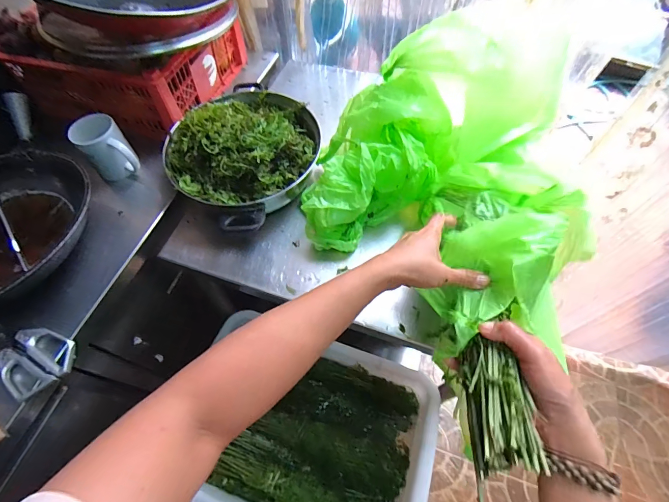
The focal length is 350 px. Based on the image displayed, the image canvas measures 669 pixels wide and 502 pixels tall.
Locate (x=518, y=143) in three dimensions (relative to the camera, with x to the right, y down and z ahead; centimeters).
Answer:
(27.0, -16.0, 53.2)

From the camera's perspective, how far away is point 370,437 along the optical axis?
71.1 centimetres

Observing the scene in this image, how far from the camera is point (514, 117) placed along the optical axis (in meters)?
0.512

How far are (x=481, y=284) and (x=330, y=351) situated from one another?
464 mm

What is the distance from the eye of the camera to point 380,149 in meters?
0.496

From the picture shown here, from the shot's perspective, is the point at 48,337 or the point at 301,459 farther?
the point at 301,459

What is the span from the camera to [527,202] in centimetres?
40.3

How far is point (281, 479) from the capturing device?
65.5 cm

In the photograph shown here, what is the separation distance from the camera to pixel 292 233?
1.946 ft

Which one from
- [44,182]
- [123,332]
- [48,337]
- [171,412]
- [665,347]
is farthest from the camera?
[665,347]

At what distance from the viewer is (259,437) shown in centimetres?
70.2

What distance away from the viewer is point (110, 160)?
602 millimetres

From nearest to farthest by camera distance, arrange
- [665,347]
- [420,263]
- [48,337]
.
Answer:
[420,263] → [48,337] → [665,347]

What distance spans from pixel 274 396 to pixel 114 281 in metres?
0.404

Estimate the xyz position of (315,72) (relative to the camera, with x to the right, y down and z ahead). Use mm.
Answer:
(-49, -443, 852)

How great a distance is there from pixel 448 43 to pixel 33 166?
28.47 inches

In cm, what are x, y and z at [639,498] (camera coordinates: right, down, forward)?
(87.4, 71.4, 108.1)

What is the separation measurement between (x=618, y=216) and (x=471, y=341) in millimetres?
595

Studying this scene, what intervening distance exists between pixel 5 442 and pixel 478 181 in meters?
0.692

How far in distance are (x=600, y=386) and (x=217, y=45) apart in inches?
60.48

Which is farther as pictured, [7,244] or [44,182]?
[44,182]

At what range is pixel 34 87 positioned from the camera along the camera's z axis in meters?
0.660
